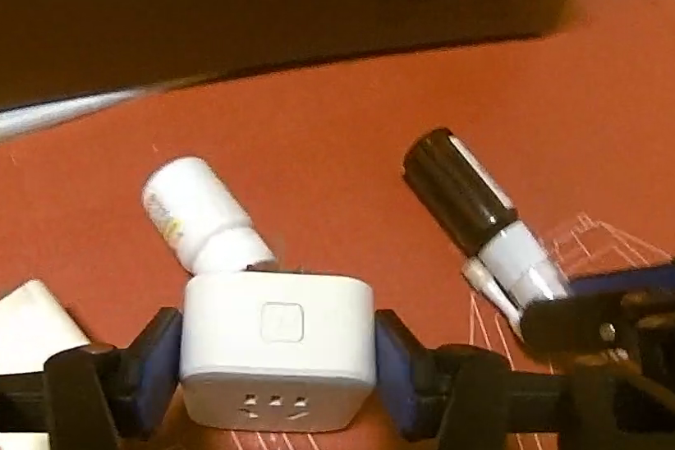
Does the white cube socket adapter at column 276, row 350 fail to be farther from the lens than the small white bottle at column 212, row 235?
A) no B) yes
B

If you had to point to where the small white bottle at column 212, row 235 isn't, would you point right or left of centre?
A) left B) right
B

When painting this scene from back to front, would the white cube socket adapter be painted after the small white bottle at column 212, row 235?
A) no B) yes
B

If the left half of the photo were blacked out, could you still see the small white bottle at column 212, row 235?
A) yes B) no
B

